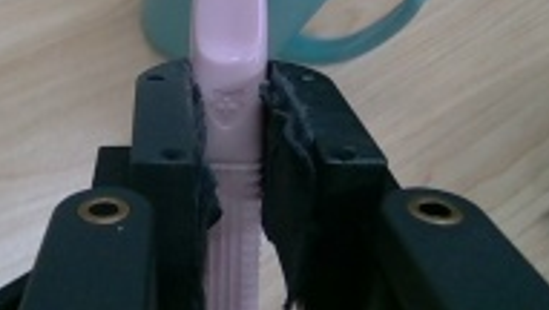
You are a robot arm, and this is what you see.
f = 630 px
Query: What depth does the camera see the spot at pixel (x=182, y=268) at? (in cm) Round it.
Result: 8
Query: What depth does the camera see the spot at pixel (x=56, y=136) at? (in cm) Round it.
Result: 25
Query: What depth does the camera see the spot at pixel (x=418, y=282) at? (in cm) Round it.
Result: 7
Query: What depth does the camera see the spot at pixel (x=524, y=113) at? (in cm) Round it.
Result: 36
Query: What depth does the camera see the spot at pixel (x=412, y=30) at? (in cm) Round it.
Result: 36
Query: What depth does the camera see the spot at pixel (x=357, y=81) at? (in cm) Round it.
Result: 33
